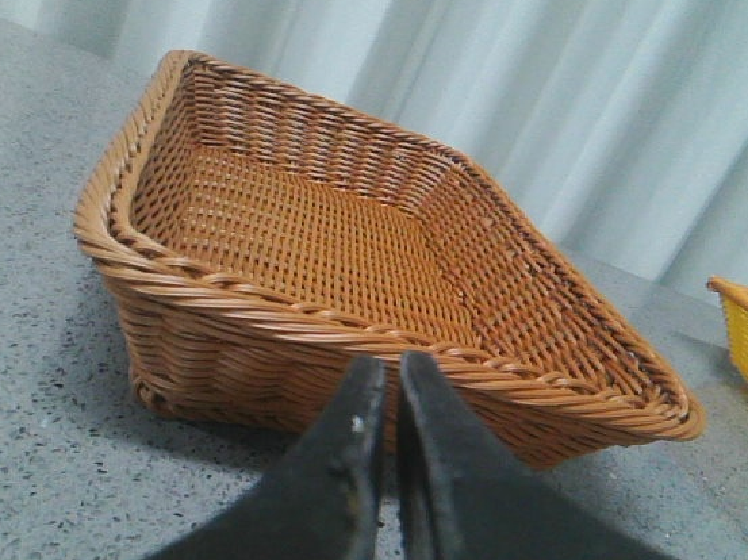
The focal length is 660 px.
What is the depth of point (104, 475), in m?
0.197
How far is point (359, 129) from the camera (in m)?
0.496
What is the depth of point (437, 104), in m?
0.689
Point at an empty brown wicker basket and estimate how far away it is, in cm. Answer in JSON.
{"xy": [363, 237], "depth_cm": 42.7}
